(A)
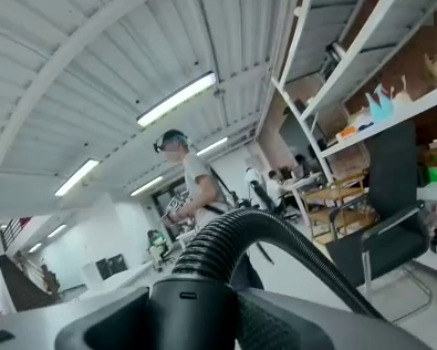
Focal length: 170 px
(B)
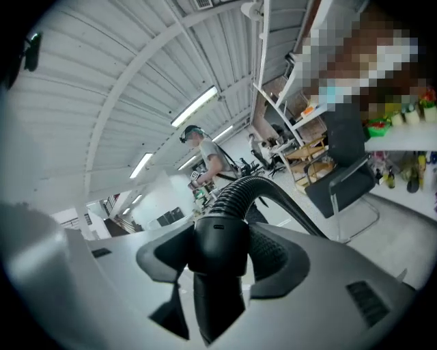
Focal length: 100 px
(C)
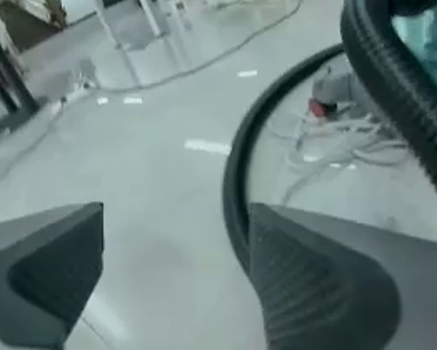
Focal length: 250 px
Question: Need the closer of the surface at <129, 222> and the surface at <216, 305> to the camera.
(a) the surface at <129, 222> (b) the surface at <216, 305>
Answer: (b)

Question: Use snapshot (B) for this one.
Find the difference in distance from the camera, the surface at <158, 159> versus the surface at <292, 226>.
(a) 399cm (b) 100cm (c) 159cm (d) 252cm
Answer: (d)

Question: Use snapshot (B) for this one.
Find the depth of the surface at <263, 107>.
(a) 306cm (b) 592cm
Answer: (a)

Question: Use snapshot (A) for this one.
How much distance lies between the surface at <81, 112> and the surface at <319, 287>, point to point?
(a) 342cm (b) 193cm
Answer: (a)

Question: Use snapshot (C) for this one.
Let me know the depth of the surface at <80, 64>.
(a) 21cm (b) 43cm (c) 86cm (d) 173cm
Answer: (d)

